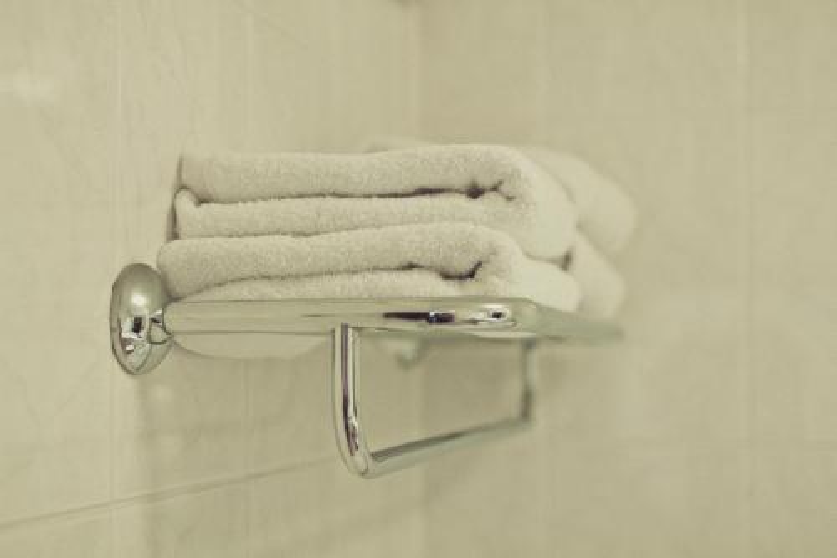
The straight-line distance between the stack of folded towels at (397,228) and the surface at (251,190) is 0.118 metres.
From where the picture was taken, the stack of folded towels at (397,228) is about 1.065 metres away.
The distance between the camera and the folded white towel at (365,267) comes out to 1.068 metres.
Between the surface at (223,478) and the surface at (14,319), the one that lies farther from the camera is the surface at (223,478).
